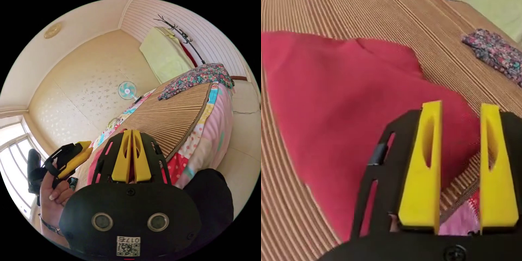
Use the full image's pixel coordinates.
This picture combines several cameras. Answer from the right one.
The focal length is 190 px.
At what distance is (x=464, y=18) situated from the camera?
83.8 cm

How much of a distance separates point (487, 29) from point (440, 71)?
64.2 centimetres

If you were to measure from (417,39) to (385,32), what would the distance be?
0.351ft

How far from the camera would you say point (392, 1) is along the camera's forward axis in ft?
2.257

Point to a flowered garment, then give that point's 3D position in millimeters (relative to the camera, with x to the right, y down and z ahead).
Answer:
[521,68], at (483, -236, 571)

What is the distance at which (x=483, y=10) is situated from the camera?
1.666 metres

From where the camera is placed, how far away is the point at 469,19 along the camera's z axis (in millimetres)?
846

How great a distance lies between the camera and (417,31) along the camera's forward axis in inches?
23.63

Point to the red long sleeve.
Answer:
(341,102)

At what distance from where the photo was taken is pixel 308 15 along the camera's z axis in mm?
469

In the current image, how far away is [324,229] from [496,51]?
725mm

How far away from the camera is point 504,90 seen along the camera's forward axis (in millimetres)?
544

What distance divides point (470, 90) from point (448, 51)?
0.179 m

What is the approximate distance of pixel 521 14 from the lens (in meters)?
1.398

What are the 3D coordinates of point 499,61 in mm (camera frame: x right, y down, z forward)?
(386, -259, 588)

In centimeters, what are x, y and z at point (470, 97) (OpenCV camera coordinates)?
(21.0, -8.9, 47.7)
